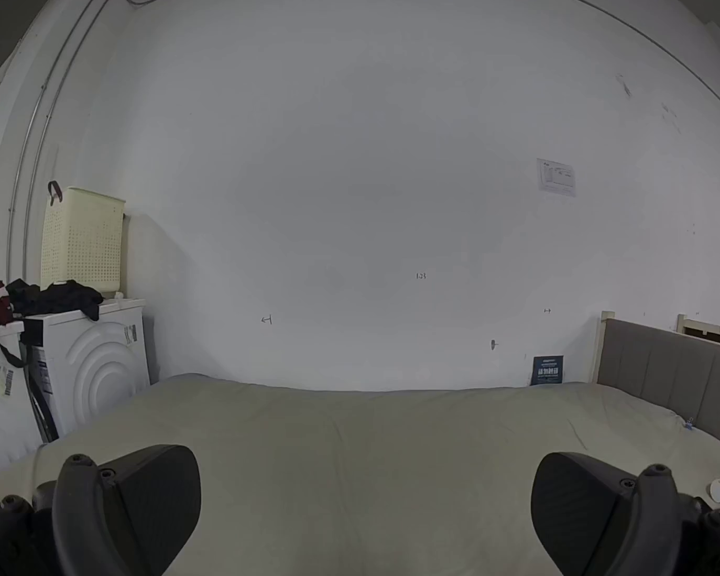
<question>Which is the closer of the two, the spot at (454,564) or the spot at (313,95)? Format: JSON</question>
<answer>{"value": "spot at (454,564)"}</answer>
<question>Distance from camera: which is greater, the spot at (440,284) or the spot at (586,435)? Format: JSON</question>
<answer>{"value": "spot at (440,284)"}</answer>
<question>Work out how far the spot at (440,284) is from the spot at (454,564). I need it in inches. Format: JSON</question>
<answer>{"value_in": 39.6}</answer>
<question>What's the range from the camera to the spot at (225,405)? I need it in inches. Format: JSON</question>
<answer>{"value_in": 35.4}</answer>
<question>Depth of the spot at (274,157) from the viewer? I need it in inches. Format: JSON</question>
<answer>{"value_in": 47.4}</answer>
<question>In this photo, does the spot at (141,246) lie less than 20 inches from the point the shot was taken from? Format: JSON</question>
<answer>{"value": false}</answer>
